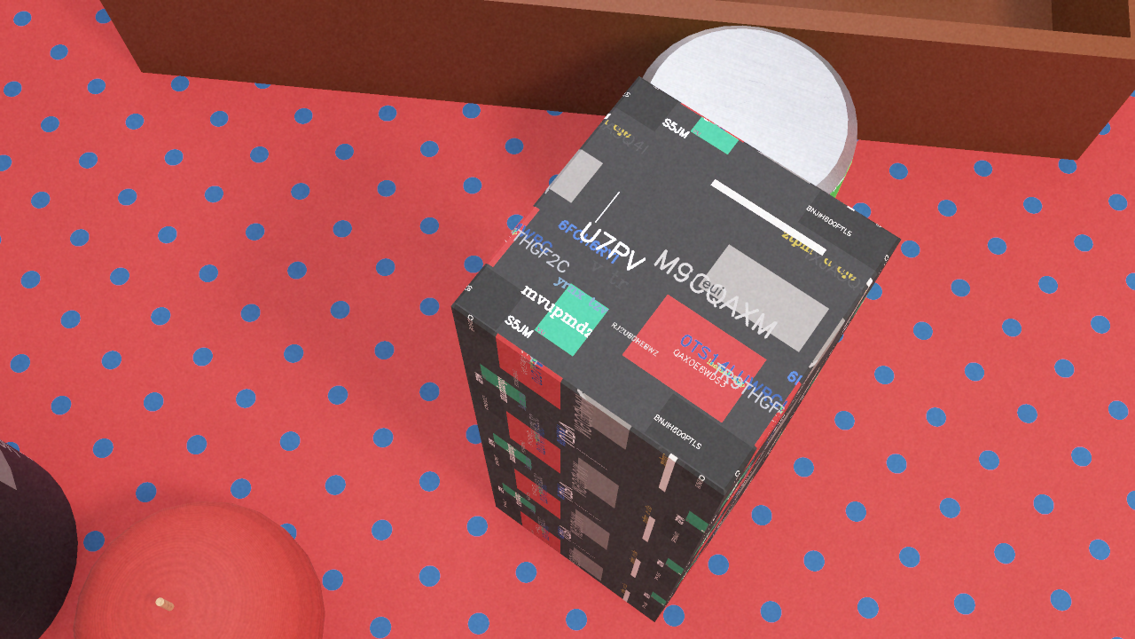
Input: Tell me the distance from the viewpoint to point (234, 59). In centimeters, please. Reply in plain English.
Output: Measured from the camera, point (234, 59) is 51 cm away.
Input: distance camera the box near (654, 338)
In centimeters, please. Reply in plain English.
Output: The box near (654, 338) lies at roughly 27 cm from the camera.
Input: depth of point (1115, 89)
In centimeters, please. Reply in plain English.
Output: The scene depth at point (1115, 89) is 47 cm.
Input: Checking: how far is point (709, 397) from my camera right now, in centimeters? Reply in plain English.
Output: In this image, the depth of point (709, 397) is roughly 27 cm.
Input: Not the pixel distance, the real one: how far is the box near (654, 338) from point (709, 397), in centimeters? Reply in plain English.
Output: Measured point to point, the box near (654, 338) and point (709, 397) are 2 cm apart.
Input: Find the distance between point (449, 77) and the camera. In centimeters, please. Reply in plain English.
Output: The distance between the lens and point (449, 77) is 51 cm.
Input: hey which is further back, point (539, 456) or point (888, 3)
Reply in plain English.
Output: Of the pair point (539, 456) and point (888, 3), the one farther out is point (888, 3).
